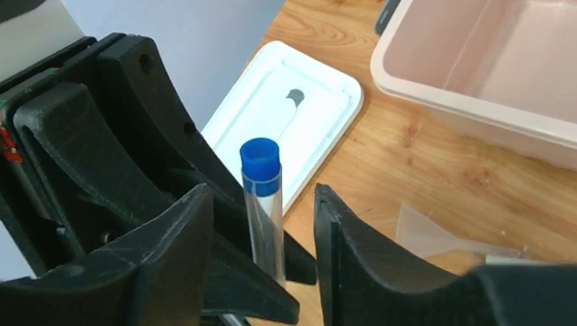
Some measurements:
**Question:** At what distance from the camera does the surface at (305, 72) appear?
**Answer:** 59.0 centimetres

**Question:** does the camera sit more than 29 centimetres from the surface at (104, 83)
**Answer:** no

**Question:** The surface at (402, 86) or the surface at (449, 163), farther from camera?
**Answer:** the surface at (449, 163)

